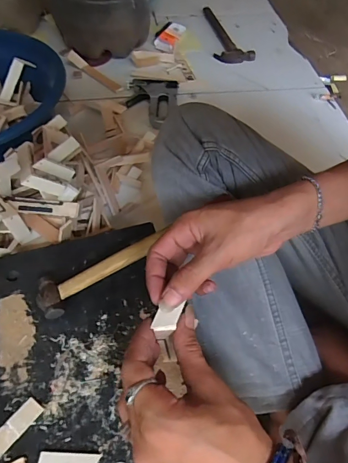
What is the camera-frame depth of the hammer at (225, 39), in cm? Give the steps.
Opposite edges: (202, 9), (254, 60)
Real size across the line of sight ≈ 21.1 cm
Size in pixels = √((254 - 202)² + (60 - 9)²) = 73 px
Focal length ≈ 370 px
Distance = focal length · real size / size in pixels = 370 · 21.1 / 73 = 106.9 cm
